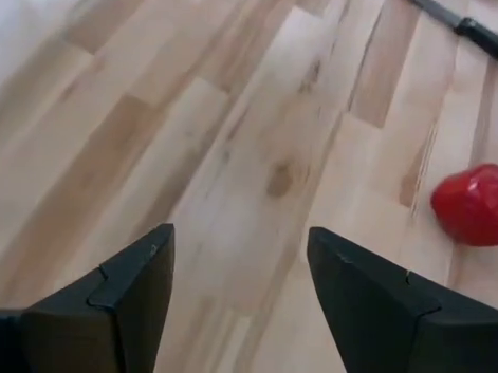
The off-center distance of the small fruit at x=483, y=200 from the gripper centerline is 0.192 m to the right.
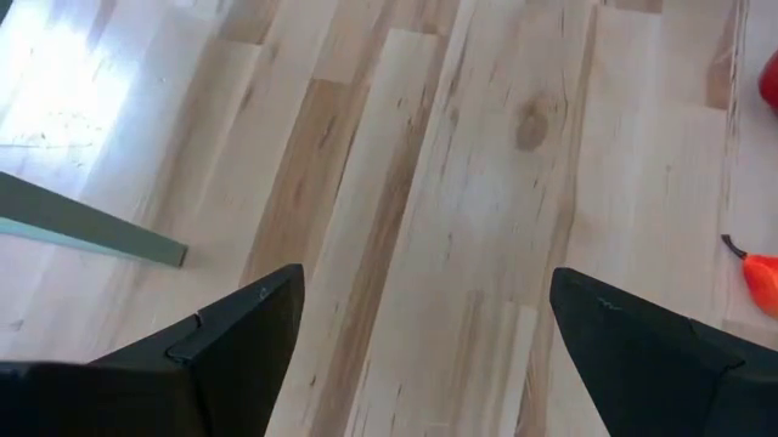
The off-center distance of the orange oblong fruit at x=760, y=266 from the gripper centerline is 0.183 m to the right.
